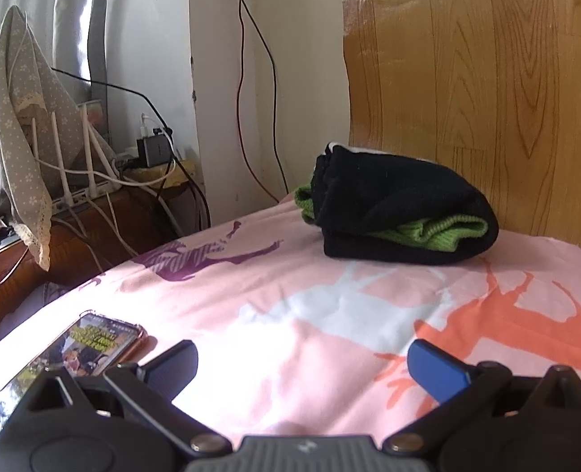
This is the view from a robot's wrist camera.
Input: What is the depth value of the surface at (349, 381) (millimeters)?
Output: 164
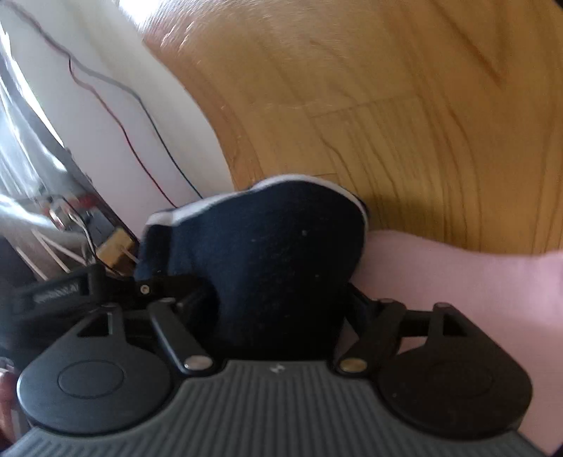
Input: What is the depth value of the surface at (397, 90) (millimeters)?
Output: 130
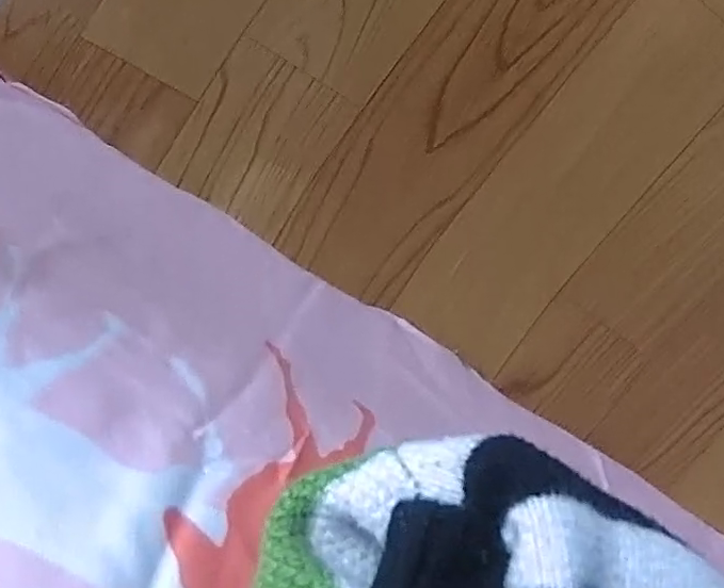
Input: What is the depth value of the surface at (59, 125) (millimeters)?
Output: 426
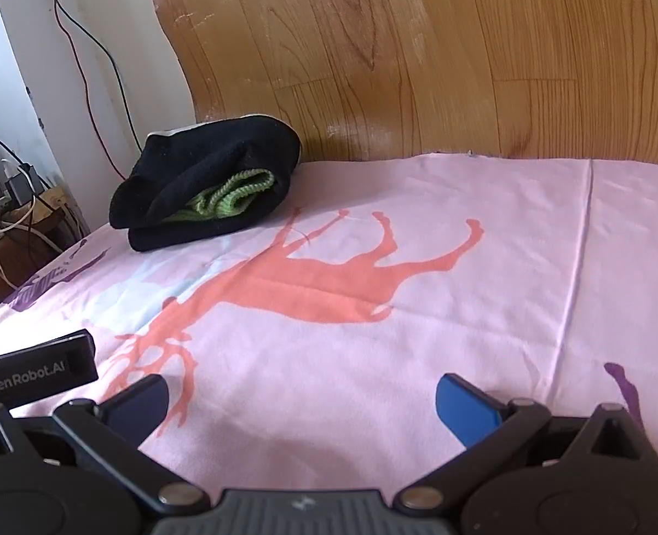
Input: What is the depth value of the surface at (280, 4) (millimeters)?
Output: 392
